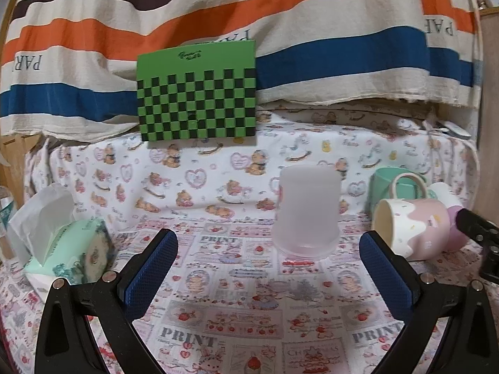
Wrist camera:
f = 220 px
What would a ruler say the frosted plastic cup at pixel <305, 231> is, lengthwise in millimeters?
About 119 mm, I think.
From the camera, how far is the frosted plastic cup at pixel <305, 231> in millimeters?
Its depth is about 246 mm.
